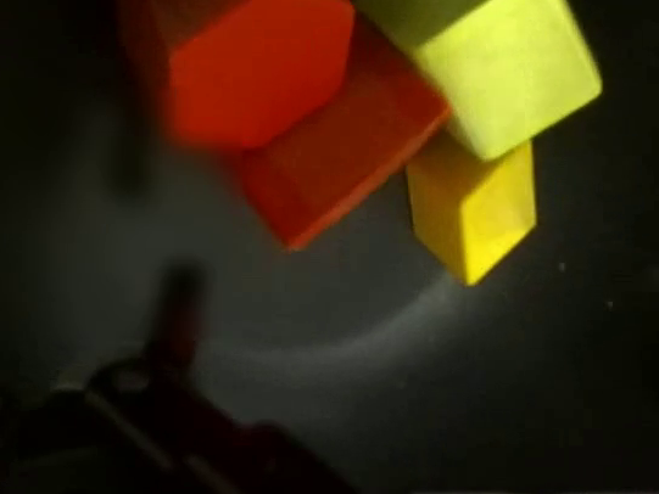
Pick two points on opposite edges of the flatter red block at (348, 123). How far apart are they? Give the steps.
Real size ~ 3.9 cm
Opposite edges: (259, 213), (409, 63)
Size in the image = sqrt((409 - 259)**2 + (213 - 63)**2) = 212 px
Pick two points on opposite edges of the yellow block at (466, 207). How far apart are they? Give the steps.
Real size ~ 2.7 cm
Opposite edges: (411, 209), (535, 205)
Size in the image = sqrt((535 - 411)**2 + (209 - 205)**2) = 124 px
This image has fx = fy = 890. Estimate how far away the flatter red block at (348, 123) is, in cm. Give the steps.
Distance from the camera = focal length * real size / size in the image = 890 * 3.9 / 212 = 16.4 cm
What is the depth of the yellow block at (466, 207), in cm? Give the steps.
Distance from the camera = focal length * real size / size in the image = 890 * 2.7 / 124 = 19.4 cm
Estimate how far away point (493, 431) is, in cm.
20.7
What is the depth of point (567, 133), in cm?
19.8
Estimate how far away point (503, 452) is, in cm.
20.4
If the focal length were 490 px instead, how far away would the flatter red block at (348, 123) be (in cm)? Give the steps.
Distance from the camera = focal length * real size / size in the image = 490 * 3.9 / 212 = 9.0 cm
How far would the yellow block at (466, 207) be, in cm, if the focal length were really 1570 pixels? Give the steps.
Distance from the camera = focal length * real size / size in the image = 1570 * 2.7 / 124 = 34.2 cm
